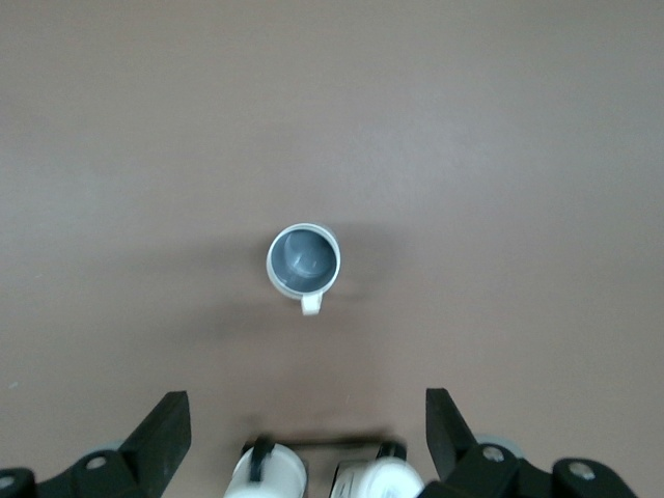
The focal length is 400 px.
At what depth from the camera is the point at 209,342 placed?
0.567 m

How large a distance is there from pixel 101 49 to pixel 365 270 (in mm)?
454

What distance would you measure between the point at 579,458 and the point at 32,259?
0.826m

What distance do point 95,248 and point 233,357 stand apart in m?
0.245

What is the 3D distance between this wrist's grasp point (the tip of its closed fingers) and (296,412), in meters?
0.448

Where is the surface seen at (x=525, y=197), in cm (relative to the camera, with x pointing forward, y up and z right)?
(52.5, 7.0, 25.1)

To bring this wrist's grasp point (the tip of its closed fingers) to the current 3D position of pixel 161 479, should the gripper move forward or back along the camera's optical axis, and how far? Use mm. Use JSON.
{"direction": "back", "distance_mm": 38}

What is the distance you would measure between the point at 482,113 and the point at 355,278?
271 mm

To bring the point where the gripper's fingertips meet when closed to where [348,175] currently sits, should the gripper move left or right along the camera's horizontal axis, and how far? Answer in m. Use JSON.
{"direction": "right", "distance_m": 0.029}

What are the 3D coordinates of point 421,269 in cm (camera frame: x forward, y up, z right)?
(54.2, -2.5, 11.7)

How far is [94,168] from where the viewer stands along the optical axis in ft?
1.775

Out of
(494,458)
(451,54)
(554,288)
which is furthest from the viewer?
(554,288)

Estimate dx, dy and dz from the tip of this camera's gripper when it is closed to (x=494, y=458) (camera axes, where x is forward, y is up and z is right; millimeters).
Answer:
(-62, 7, 52)

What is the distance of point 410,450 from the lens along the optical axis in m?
0.576

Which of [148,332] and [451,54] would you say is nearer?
[451,54]

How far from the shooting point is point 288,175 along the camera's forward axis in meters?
0.533

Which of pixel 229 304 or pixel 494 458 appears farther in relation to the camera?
pixel 229 304

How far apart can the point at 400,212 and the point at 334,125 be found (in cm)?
14.3

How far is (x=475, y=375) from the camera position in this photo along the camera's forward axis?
558mm

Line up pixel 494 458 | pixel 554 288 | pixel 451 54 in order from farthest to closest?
pixel 554 288, pixel 451 54, pixel 494 458

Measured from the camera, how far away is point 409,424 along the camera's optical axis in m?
0.571

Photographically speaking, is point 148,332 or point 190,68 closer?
point 190,68

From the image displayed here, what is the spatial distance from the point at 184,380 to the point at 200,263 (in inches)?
6.85

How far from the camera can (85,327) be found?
571 mm

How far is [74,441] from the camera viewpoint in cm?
59.3

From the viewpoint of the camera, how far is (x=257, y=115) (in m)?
0.524

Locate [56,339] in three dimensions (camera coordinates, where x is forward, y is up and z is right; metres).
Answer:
(0.575, -0.129, -0.402)
